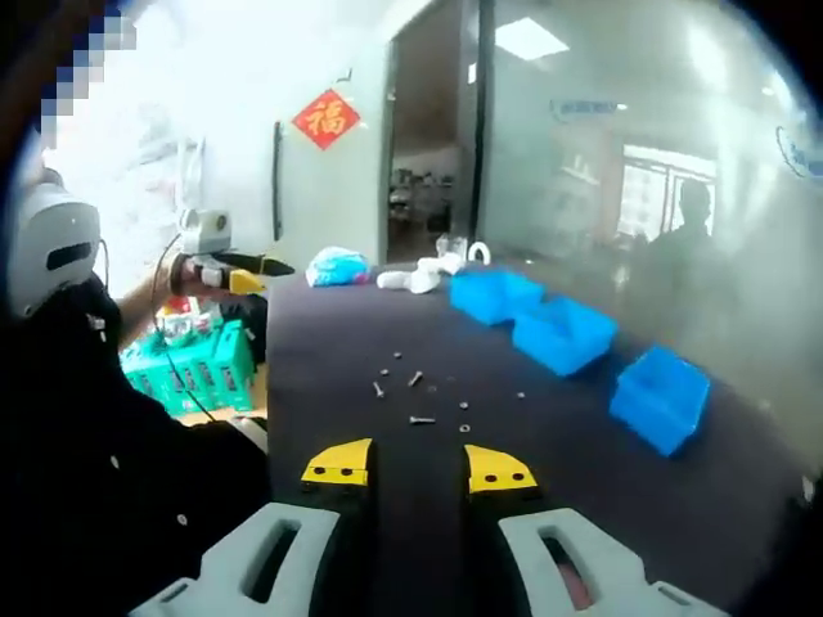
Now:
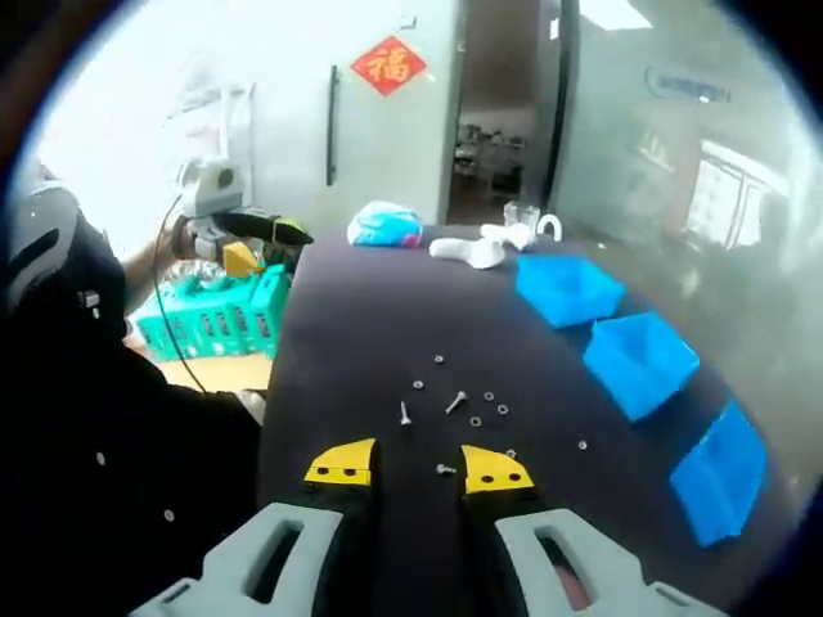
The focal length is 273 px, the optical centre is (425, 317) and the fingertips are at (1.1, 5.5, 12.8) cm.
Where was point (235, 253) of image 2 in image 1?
[243, 277]
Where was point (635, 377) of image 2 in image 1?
[561, 346]
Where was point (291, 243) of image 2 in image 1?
[275, 275]
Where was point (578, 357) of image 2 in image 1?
[509, 342]
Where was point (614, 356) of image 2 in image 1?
[539, 335]
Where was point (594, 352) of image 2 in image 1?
[521, 334]
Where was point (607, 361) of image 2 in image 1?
[534, 339]
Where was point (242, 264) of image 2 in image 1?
[249, 285]
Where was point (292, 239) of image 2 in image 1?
[277, 271]
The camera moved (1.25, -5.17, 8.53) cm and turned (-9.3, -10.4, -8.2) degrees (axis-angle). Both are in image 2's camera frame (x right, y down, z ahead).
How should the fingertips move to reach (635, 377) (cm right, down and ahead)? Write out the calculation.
Match in image 1: (561, 346)
Lens distortion: too large to triangulate
Estimated depth ≈ 21.4 cm
Right of the camera ≈ 21.6 cm
Down from the camera ≈ 6.1 cm
From the fingertips = (right, down, depth) - fingertips = (21.6, 6.1, 21.4) - (1.1, 5.5, 12.8) = (20.5, 0.6, 8.6) cm
Between the fingers? no
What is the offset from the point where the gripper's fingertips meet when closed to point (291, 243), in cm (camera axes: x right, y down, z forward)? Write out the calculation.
Match in image 1: (275, 275)
Lens distortion: too large to triangulate
Estimated depth ≈ 28.1 cm
Right of the camera ≈ -15.6 cm
Down from the camera ≈ -8.6 cm
From the fingertips = (right, down, depth) - fingertips = (-15.6, -8.6, 28.1) - (1.1, 5.5, 12.8) = (-16.7, -14.1, 15.3) cm
Between the fingers? no
